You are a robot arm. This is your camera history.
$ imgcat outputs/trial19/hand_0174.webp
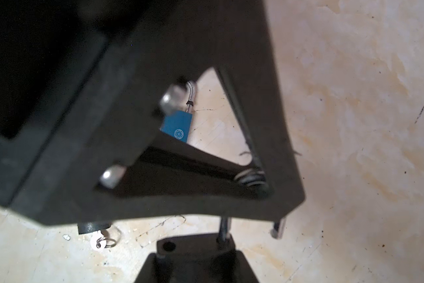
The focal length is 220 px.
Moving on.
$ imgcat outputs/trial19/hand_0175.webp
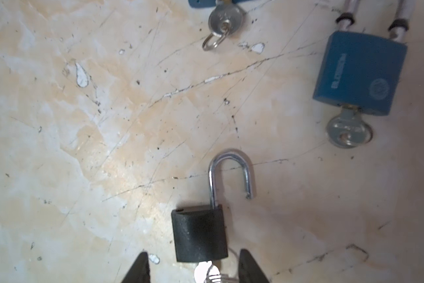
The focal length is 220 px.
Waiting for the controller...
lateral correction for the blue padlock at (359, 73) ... Right
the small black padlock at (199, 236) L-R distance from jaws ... 0.6 centimetres to the right
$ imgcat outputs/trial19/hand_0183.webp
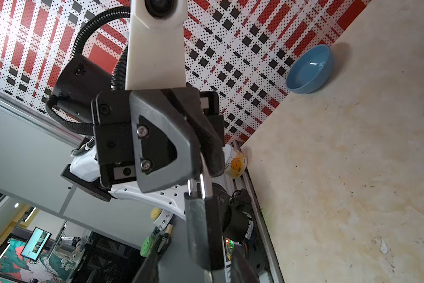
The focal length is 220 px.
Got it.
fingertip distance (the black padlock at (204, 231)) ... 1.6 centimetres
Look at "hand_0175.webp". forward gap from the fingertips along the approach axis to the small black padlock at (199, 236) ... 3.0 centimetres
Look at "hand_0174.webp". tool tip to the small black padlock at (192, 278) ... 1.2 centimetres
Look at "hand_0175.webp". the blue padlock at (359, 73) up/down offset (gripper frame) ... 6.5 centimetres up
